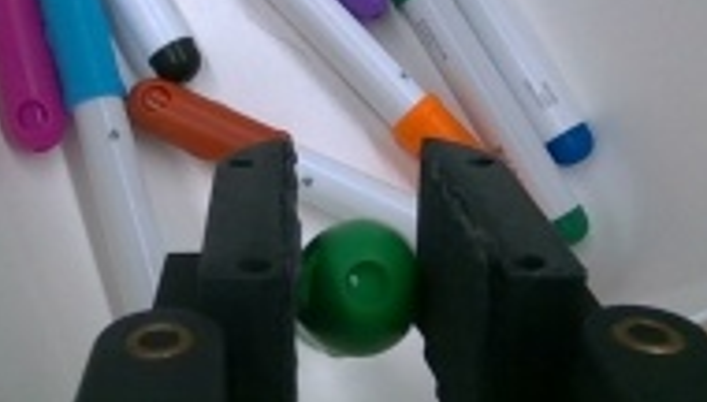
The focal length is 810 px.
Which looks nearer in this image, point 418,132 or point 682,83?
point 682,83

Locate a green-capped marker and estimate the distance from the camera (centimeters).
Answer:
(355, 284), 9.6 centimeters

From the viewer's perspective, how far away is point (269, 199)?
0.09 m

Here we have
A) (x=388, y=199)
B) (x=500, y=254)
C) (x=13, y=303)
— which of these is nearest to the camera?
(x=500, y=254)

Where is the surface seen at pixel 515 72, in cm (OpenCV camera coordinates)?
(4.9, -4.0, 25.1)

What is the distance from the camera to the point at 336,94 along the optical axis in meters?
0.26

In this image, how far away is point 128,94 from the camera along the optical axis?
0.23 metres

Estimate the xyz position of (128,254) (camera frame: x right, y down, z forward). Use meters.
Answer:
(-0.062, 0.015, 0.221)

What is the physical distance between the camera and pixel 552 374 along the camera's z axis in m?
0.08

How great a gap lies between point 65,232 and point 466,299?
0.17 metres

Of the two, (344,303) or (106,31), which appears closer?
(344,303)

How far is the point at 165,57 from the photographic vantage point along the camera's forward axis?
230 mm

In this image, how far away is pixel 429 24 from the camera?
0.831 ft

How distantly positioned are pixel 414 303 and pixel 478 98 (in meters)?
0.16

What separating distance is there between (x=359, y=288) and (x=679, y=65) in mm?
158

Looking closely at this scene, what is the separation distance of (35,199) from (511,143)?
14.2 cm

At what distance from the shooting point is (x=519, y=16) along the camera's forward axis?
258mm

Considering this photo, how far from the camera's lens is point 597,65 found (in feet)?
0.80
